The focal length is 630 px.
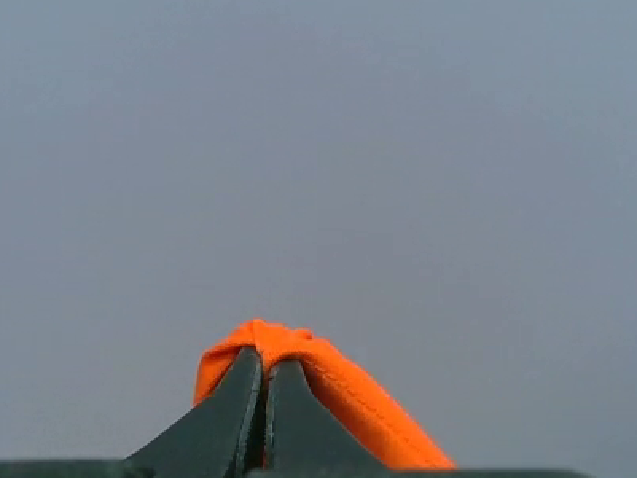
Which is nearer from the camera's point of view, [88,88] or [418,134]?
[88,88]

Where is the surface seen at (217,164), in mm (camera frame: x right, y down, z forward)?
(-87, -63, 534)

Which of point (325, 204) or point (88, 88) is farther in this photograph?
point (325, 204)

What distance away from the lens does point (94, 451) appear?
2.151ft

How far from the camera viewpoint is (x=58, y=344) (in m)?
0.586

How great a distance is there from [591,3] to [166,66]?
349 millimetres

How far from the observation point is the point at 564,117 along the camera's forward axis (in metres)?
0.563

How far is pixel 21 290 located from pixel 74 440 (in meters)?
0.191

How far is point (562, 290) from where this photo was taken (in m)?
0.657

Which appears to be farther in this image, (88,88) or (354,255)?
(354,255)

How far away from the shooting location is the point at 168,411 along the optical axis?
646 mm

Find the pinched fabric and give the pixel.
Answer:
[309, 362]

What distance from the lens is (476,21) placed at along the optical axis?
0.522 m

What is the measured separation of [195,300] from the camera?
58.8 centimetres

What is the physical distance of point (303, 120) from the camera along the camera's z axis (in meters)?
0.531

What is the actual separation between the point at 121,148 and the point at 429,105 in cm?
26.1

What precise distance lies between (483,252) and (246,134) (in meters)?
0.261

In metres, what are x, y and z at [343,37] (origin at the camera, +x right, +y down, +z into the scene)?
(0.019, -0.161, 0.510)
